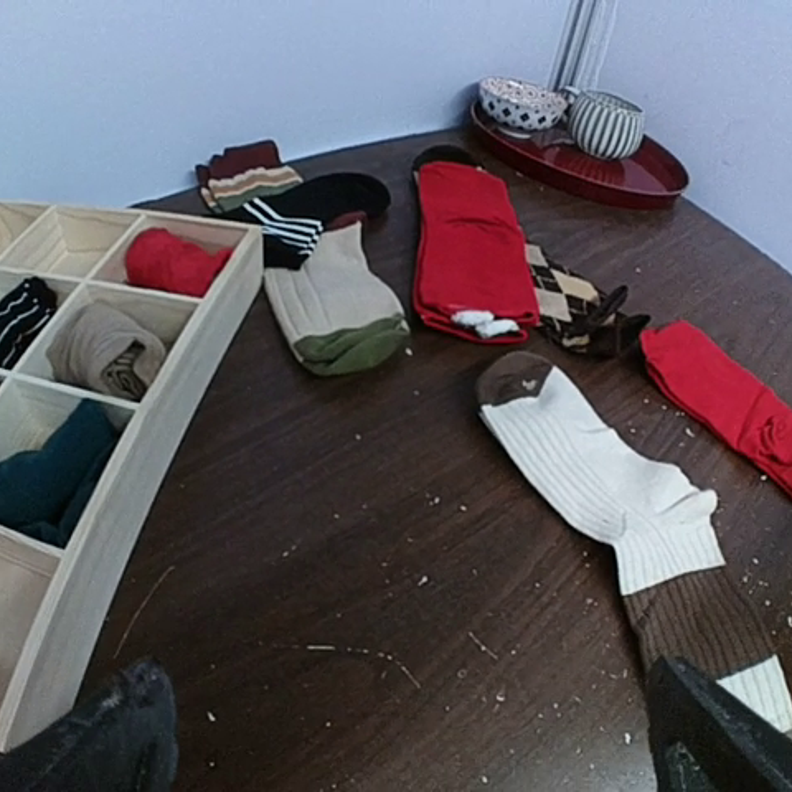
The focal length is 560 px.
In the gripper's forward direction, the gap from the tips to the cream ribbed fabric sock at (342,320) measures 0.278 metres.
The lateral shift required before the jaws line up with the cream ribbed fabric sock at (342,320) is 0.046 metres to the left.
